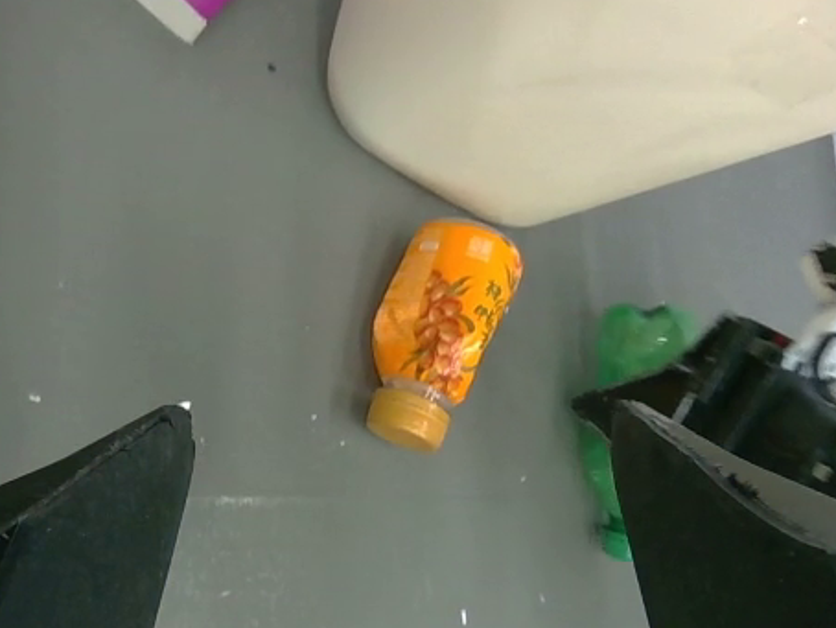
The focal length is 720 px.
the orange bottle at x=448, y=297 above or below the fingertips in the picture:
above
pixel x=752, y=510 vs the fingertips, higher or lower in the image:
lower
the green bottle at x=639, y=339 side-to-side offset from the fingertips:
150 millimetres right
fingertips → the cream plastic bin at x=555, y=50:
215 millimetres
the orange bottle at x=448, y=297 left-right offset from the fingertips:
25 millimetres right
